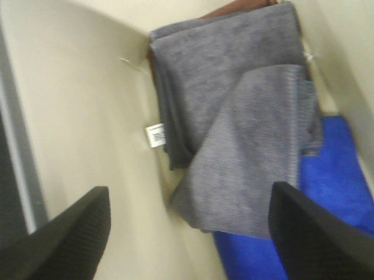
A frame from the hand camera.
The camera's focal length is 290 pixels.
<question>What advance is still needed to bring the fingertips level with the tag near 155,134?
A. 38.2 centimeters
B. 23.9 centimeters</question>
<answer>B</answer>
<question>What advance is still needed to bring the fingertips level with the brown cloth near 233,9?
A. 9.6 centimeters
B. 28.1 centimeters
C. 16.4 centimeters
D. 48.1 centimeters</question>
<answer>B</answer>
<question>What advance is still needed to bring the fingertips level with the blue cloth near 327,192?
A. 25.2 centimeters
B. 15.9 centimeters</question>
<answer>B</answer>
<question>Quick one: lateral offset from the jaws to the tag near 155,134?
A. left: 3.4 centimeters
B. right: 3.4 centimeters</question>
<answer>A</answer>
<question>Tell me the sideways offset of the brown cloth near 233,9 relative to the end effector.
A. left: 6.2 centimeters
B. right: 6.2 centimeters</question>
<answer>B</answer>
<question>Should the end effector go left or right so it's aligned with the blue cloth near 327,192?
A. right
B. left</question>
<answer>A</answer>
